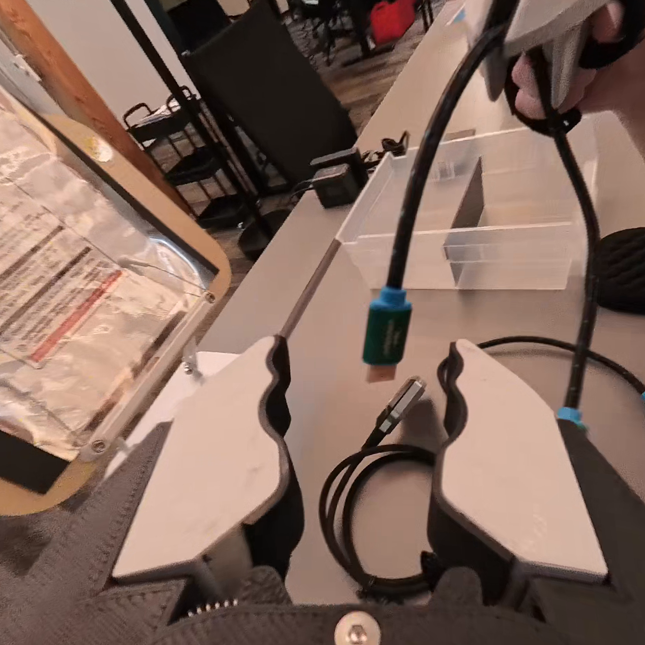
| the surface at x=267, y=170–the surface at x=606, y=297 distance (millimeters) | 3020 |
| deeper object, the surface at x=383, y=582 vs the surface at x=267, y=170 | surface at x=267, y=170 |
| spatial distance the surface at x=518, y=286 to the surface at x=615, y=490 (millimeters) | 448 |
